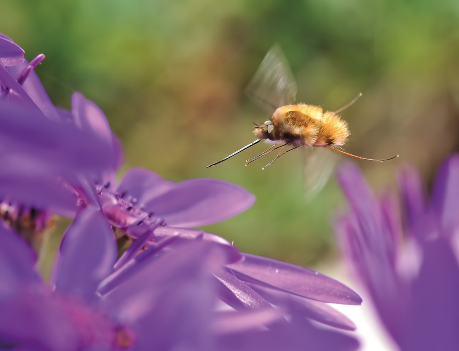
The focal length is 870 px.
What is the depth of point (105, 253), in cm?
5.4
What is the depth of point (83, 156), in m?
0.044
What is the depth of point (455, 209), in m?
0.064
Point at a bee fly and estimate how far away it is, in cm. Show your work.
Pixel: (291, 115)
Endpoints: (252, 79), (382, 161)
Span in the image = sqrt((382 - 252)**2 + (161 - 79)**2) = 154 px
True span ~ 1.6 cm
Distance from the camera = focal length * true span / span in the image = 870 * 1.6 / 154 = 9.0 cm
